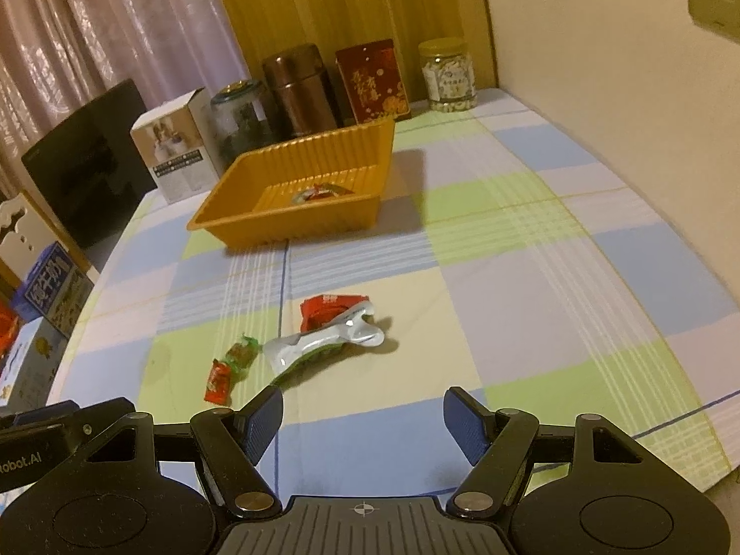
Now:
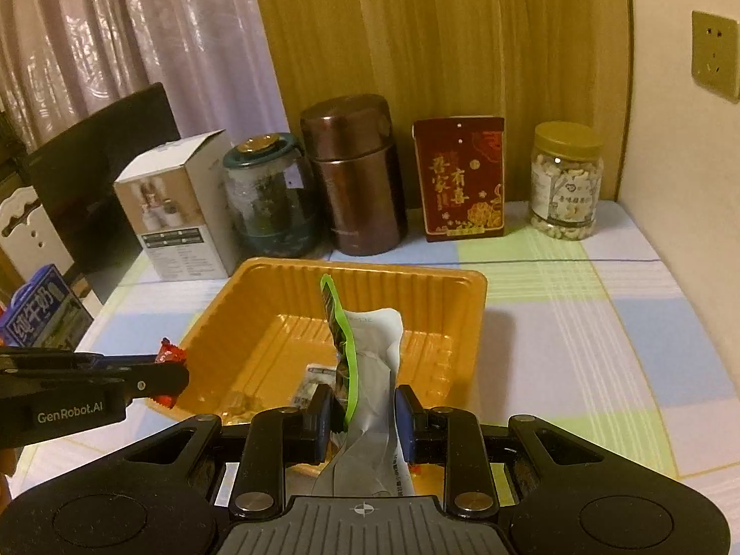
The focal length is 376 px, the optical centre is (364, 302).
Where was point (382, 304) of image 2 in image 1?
[334, 156]
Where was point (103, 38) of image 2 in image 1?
[60, 59]
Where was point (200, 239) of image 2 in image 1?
[200, 157]
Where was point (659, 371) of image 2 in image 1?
[530, 156]
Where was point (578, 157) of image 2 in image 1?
[449, 54]
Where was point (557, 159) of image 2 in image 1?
[437, 59]
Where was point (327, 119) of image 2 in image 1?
[279, 60]
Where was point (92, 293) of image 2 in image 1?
[90, 266]
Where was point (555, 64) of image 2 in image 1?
[427, 2]
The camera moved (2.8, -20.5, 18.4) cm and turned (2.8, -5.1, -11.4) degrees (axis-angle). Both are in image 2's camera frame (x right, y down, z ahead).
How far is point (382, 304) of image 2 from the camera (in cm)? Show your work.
Match in image 1: (334, 156)
Lens distortion: too large to triangulate
Estimated depth: about 38.5 cm
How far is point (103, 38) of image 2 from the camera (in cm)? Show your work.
Match in image 1: (60, 59)
Lens distortion: too large to triangulate
Estimated depth: about 94.9 cm
